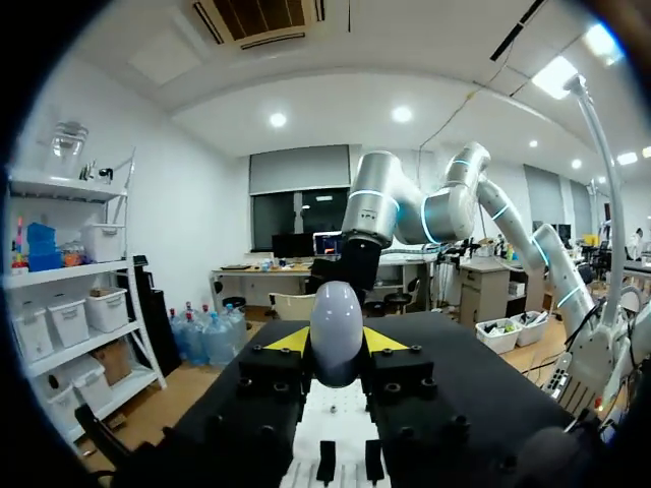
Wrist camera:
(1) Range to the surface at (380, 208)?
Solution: 0.36 m
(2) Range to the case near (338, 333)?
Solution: 0.09 m
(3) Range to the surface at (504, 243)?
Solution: 2.06 m
